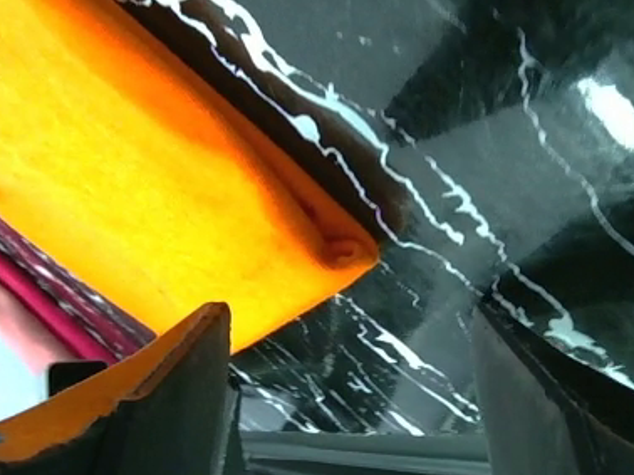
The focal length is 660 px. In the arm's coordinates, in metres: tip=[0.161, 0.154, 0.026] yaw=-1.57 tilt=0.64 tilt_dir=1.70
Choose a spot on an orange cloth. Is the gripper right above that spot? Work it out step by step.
Orange cloth: at (12, 78)
Where the gripper would land: (395, 265)
Offset right in the picture ≈ -0.121 m
Offset up in the picture ≈ 0.009 m
Picture right, in the arm's axes = (cos(yaw), sin(yaw)) = (cos(-1.57), sin(-1.57)) = (0.001, -1.000)
Picture up, in the arm's axes = (-sin(yaw), cos(yaw)) = (1.000, 0.001)
Move = offset right × picture right + offset up × picture up = -0.121 × (0.001, -1.000) + 0.009 × (1.000, 0.001) = (0.009, 0.121) m
Target = tip + move = (0.161, 0.154) + (0.009, 0.121) = (0.170, 0.275) m
Length of the move = √(0.009² + 0.121²) = 0.121 m
Lined up (within 0.02 m)? 0.121 ≥ 0.02, so no
